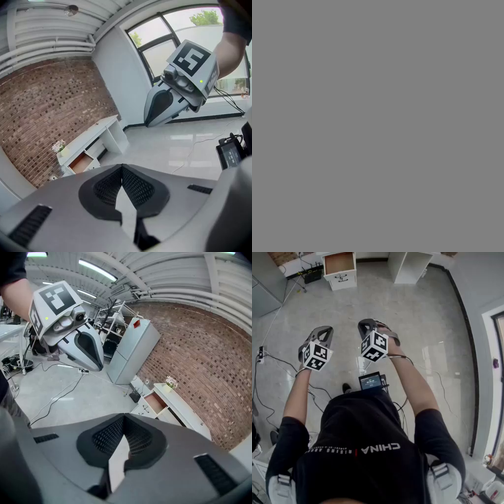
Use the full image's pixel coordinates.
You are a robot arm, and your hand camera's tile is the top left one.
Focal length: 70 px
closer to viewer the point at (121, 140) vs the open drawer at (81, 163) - The open drawer at (81, 163)
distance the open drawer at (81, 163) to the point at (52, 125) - 86.4 centimeters
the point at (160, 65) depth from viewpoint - 144.9 centimeters
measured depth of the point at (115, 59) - 150.9 centimeters
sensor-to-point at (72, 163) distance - 82.3 centimeters
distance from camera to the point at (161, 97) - 15.8 centimeters
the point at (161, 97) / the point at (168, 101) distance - 2.0 centimeters
